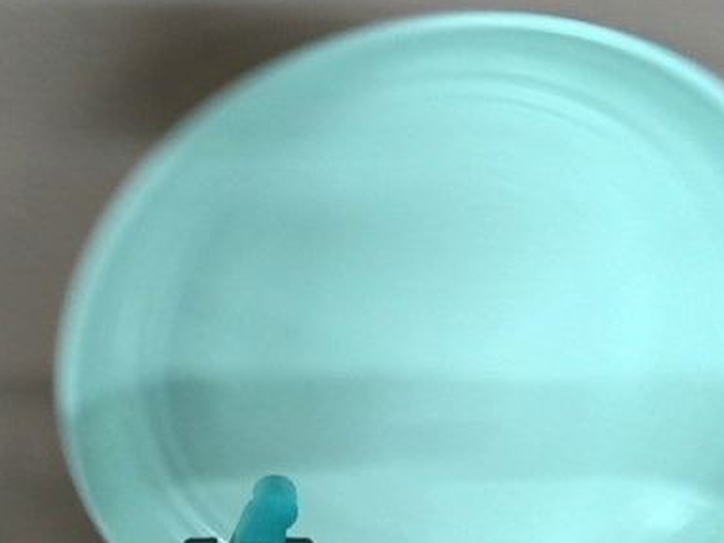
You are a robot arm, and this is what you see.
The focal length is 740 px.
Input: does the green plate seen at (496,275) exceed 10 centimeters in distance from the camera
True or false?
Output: True.
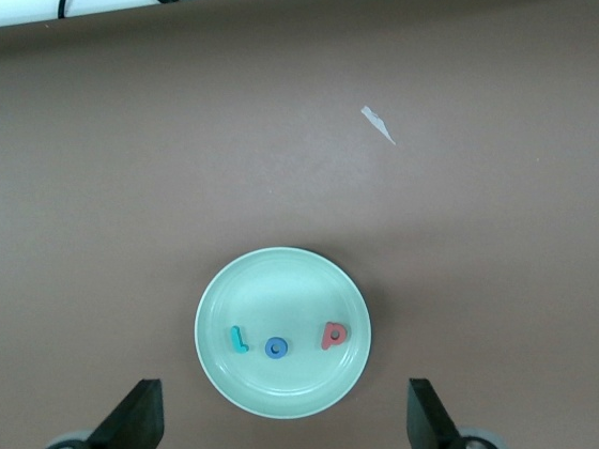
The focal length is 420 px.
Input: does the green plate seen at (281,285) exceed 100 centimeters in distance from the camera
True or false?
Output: False.
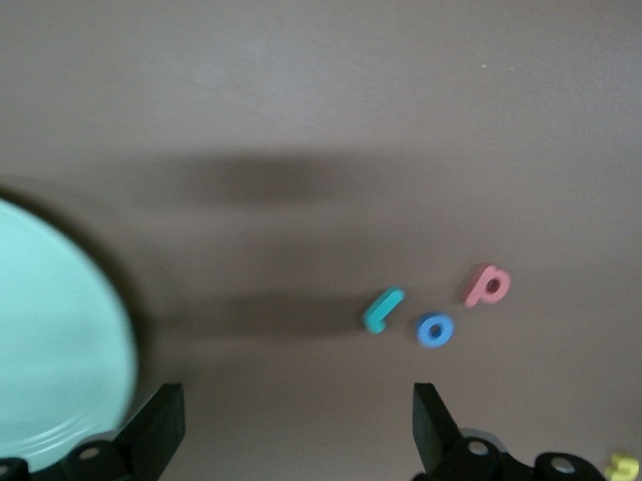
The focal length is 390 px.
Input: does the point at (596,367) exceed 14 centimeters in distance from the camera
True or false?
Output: True.
